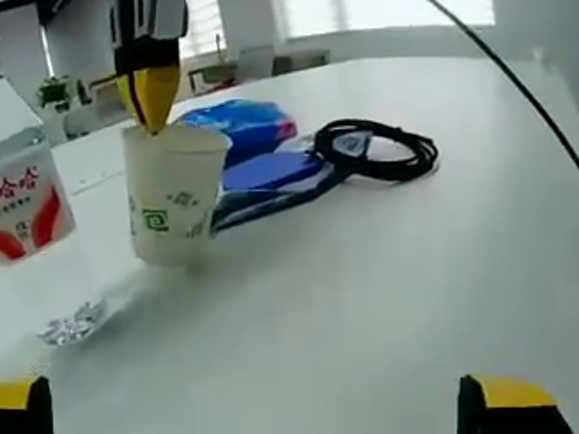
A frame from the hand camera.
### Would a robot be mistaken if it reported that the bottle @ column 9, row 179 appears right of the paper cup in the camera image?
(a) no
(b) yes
(b) yes

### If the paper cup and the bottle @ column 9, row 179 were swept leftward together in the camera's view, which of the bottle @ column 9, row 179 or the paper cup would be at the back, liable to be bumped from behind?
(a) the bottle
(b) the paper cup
(b) the paper cup

